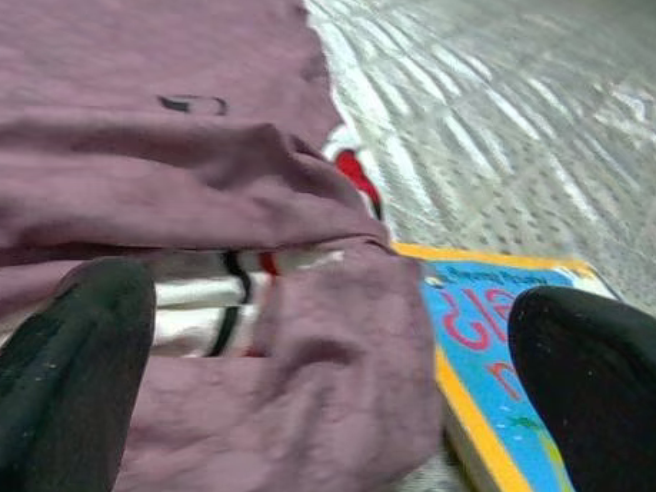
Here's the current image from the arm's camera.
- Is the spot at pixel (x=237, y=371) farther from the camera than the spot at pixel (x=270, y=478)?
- yes
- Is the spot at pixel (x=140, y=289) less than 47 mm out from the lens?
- no
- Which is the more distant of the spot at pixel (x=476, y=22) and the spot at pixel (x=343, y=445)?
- the spot at pixel (x=476, y=22)
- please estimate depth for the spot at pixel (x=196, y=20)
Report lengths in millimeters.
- approximately 481 mm
